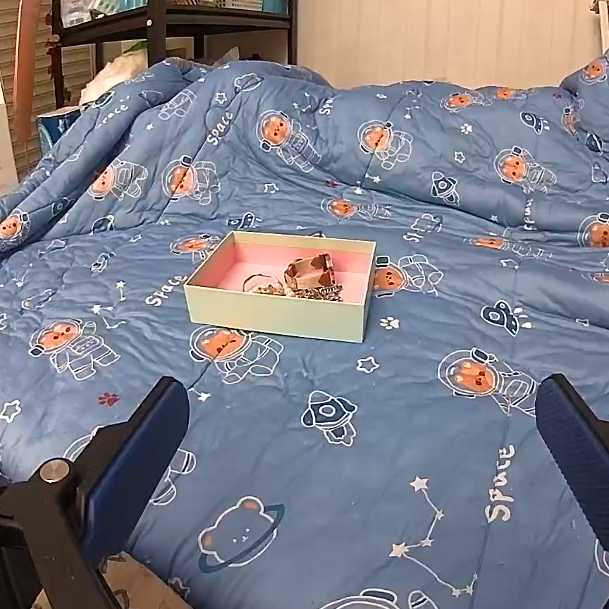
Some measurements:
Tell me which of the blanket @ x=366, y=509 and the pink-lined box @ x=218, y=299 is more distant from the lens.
The pink-lined box, it's more distant.
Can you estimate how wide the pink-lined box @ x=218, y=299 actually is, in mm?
That'd be about 218 millimetres.
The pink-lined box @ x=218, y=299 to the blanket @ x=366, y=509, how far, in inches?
11 inches
